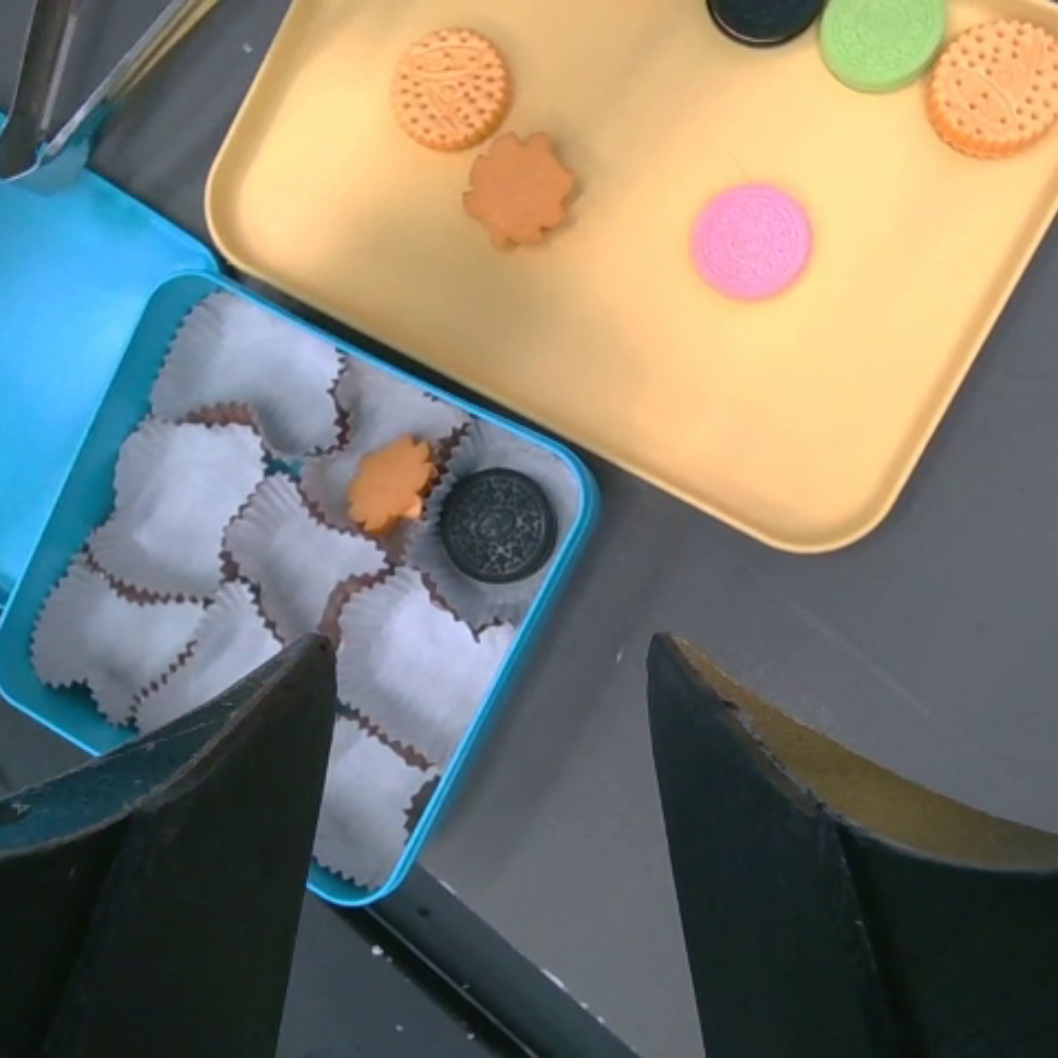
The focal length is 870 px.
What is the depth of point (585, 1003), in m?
0.35
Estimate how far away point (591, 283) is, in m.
0.35
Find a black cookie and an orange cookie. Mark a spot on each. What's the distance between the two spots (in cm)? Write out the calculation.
Black cookie: at (501, 523), depth ≈ 34.6 cm
Orange cookie: at (391, 483), depth ≈ 34.4 cm
Difference across the image ≈ 4.6 cm
Depth difference = 34.6 − 34.4 = 0.2 cm
Distance = √(difference across the image² + depth difference²) = √(4.6² + 0.2²) = 4.6 cm
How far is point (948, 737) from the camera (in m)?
0.33
